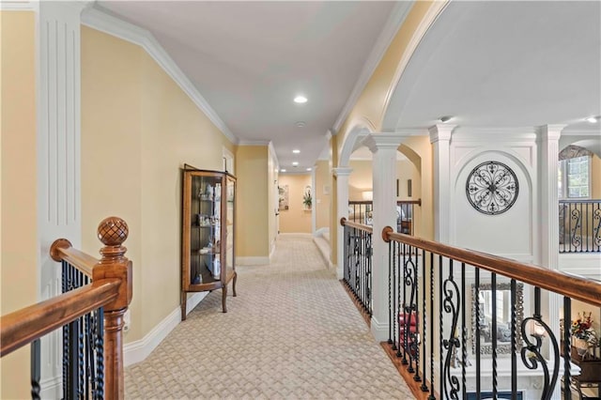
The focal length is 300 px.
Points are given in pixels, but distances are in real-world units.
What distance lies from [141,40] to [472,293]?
5.81 metres

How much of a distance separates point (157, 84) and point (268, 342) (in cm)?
235

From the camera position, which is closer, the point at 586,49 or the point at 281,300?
the point at 586,49

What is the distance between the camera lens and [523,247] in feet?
16.6

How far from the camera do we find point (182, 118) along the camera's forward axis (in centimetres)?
306

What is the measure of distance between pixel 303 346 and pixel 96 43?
106 inches

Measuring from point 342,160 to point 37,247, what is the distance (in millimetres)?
3919

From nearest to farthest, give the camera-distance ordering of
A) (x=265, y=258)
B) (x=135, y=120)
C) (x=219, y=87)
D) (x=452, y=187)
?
1. (x=135, y=120)
2. (x=219, y=87)
3. (x=452, y=187)
4. (x=265, y=258)

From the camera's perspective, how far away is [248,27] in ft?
6.98

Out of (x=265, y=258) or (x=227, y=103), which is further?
(x=265, y=258)

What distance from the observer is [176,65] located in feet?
8.86

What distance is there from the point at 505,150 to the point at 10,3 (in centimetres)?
606

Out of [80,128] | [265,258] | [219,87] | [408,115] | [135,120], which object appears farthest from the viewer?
[265,258]

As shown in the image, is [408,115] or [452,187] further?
[452,187]

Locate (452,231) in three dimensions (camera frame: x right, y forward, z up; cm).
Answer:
(249, 489, -52)

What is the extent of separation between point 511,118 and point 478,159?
799 millimetres

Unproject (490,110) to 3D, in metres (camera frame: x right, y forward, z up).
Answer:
(2.52, 3.94, 1.19)

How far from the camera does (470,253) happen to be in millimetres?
1335

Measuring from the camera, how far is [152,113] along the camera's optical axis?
2383mm

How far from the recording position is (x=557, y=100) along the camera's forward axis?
11.8ft

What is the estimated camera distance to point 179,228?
2.97m

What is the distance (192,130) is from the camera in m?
3.41

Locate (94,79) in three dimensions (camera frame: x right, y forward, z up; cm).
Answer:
(-141, 203, 82)
